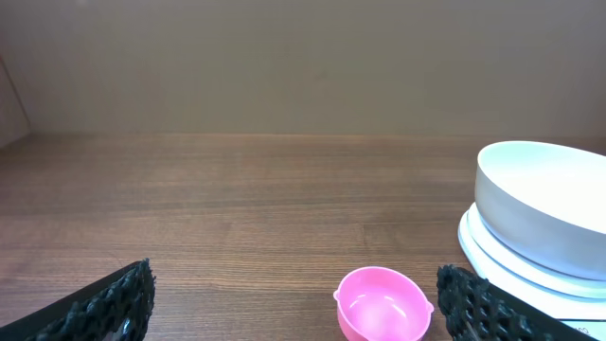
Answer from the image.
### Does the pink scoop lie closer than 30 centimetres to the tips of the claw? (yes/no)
Yes.

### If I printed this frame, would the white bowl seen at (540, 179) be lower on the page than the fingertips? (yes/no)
No.

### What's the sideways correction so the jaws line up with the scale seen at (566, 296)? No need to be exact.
Right: 23 centimetres.

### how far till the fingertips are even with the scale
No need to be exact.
12 centimetres.

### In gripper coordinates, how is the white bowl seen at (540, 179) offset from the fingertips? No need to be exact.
Right: 28 centimetres; down: 9 centimetres; forward: 24 centimetres.

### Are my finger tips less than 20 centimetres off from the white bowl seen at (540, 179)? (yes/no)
No.

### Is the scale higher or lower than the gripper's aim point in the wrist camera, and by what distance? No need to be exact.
Down: 14 centimetres.

